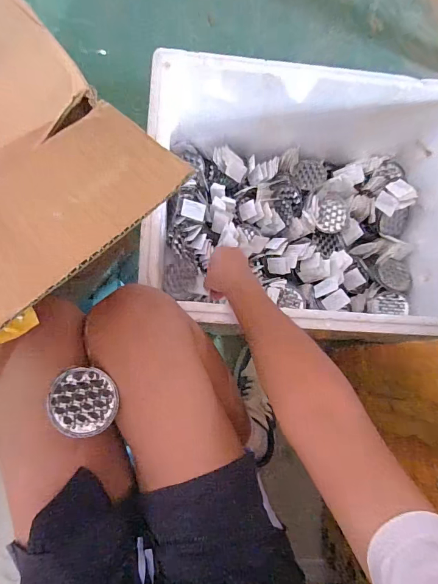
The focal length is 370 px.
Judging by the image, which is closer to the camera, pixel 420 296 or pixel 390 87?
pixel 390 87

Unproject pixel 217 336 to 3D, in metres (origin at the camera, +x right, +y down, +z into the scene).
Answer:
(-0.007, 0.107, 0.847)

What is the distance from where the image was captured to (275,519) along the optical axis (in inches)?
17.66

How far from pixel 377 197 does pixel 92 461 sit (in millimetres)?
728

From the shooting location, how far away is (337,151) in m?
0.849

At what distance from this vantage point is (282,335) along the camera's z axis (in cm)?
45.8

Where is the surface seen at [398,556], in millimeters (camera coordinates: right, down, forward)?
(129, 192, 257)

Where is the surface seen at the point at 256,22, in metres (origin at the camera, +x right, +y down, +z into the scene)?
(0.089, -0.660, 0.981)

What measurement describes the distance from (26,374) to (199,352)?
0.677 feet

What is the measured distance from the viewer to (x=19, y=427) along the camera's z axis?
39.6 centimetres

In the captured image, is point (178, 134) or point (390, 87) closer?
point (390, 87)

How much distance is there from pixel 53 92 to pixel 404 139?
713mm

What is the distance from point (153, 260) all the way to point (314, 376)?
29.5 centimetres

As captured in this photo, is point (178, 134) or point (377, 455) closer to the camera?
point (377, 455)

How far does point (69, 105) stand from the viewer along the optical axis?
31.9 cm

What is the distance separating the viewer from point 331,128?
2.589ft

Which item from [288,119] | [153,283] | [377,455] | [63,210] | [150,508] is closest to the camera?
[63,210]

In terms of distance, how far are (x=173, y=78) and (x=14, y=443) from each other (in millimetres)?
618

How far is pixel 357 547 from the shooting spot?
298mm

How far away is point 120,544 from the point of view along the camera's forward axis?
1.308ft

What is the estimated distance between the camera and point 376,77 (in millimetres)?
678

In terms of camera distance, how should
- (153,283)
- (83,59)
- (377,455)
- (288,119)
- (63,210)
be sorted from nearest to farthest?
1. (63,210)
2. (377,455)
3. (153,283)
4. (288,119)
5. (83,59)

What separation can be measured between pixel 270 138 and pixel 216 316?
0.451 metres
